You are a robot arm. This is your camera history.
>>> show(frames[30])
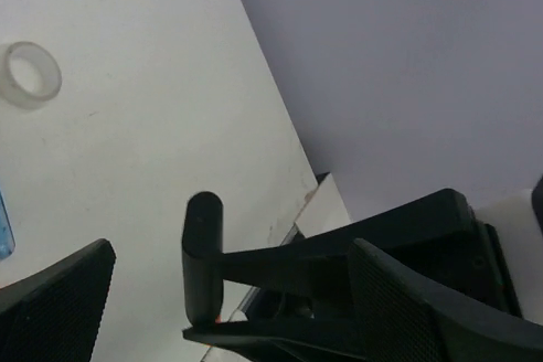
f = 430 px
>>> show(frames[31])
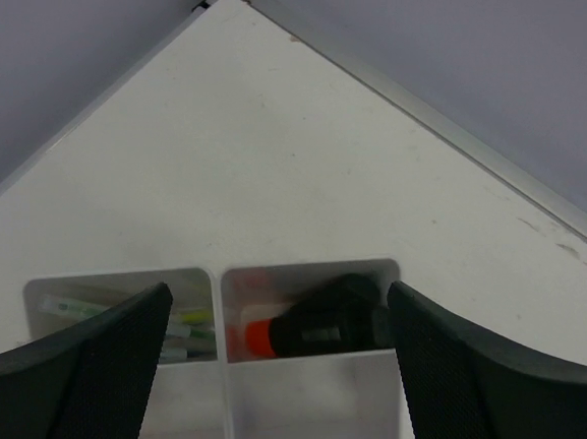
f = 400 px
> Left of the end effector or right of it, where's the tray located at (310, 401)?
Right.
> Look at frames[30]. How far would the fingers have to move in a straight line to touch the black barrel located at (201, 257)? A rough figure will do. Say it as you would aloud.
Four centimetres.
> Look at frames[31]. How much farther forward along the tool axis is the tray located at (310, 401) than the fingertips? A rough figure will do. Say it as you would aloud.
Three centimetres.
